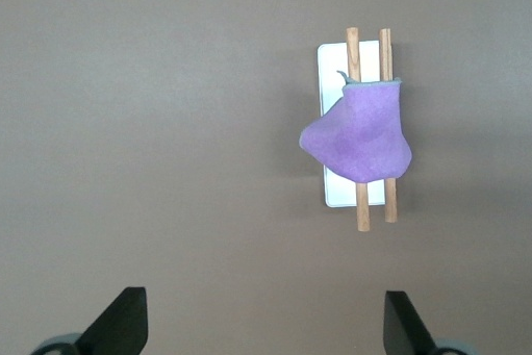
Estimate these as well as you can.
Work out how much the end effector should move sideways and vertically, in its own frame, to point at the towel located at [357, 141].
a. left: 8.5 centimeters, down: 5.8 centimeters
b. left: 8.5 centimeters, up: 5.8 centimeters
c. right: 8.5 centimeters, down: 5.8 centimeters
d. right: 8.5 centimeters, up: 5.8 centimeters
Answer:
d
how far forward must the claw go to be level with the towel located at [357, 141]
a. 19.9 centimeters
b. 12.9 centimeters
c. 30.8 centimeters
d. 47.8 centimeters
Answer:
c
